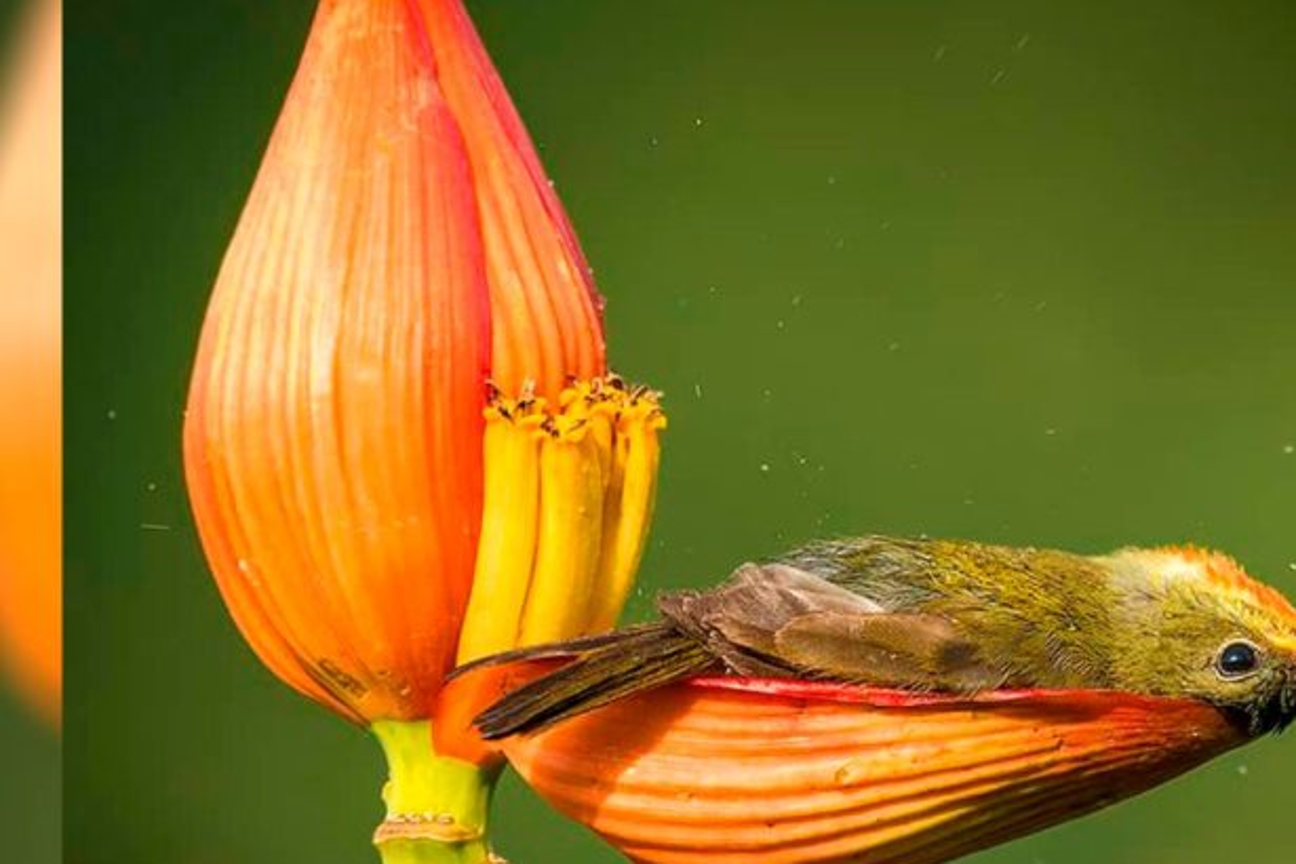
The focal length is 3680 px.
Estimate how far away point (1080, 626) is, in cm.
40.5
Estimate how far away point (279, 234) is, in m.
0.40
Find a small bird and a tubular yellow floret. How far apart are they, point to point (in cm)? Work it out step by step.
Small bird: pixel (974, 631), depth ~ 39.8 cm
Tubular yellow floret: pixel (561, 513), depth ~ 40.0 cm
Difference across the image ~ 4.7 cm
Depth difference = 40.0 - 39.8 = 0.2 cm
Straight-line distance = sqrt(difference across the image**2 + depth difference**2) = sqrt(4.7**2 + 0.2**2) = 4.7 cm
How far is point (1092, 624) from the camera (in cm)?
40.5
